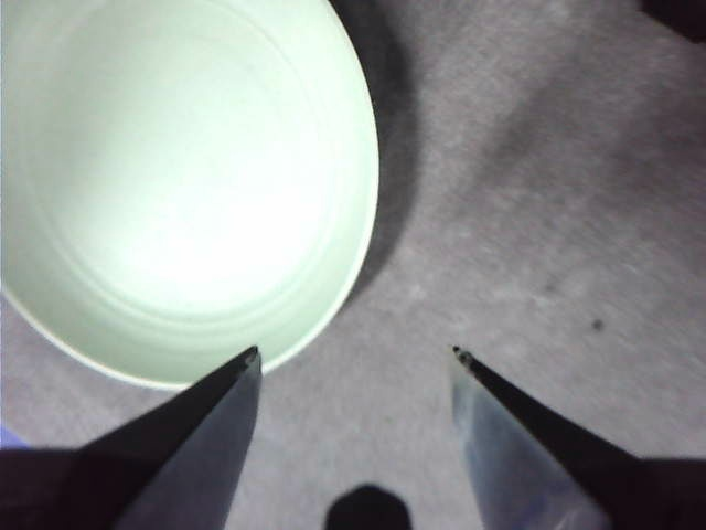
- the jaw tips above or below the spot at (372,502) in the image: above
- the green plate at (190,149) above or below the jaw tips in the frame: above
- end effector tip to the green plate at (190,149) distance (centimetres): 14.5
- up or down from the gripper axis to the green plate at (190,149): up
